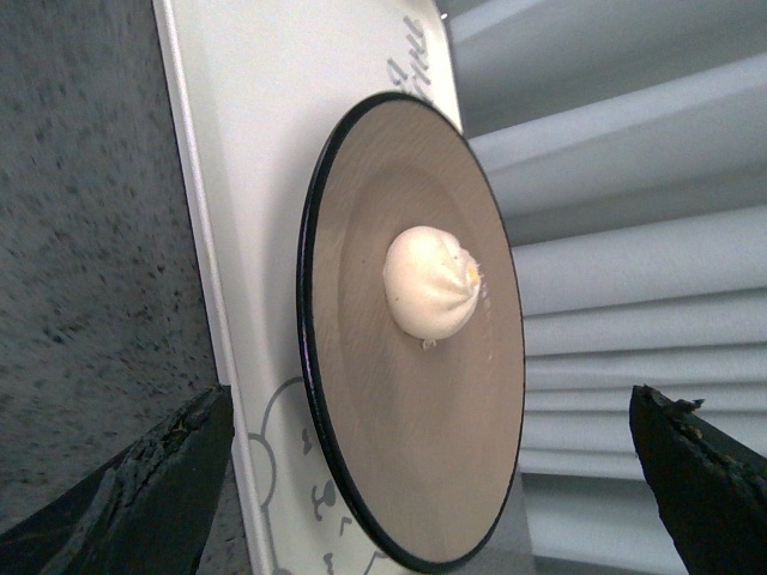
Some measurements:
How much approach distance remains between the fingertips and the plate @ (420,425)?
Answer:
9.4 cm
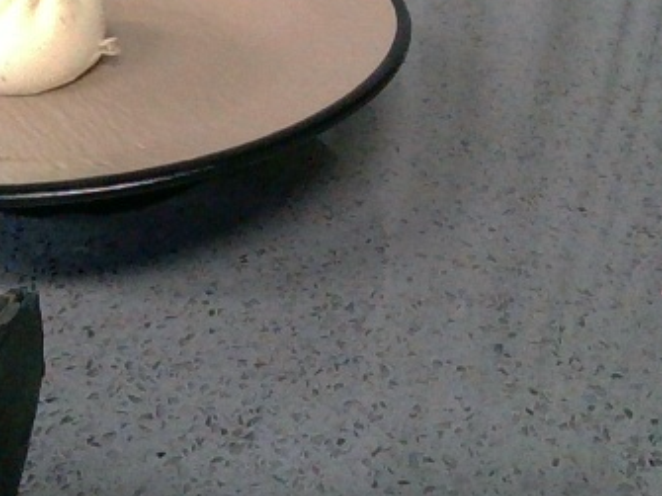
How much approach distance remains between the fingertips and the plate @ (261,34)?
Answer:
20.2 cm
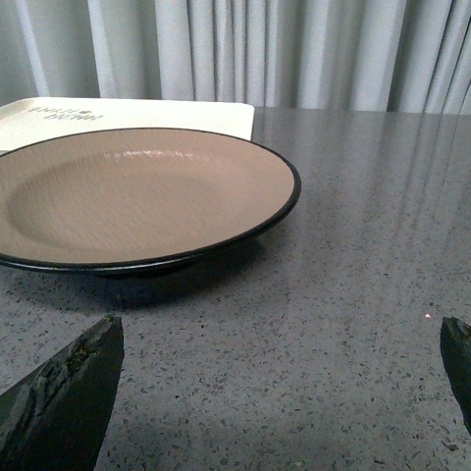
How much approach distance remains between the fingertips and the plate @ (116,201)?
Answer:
18.9 cm
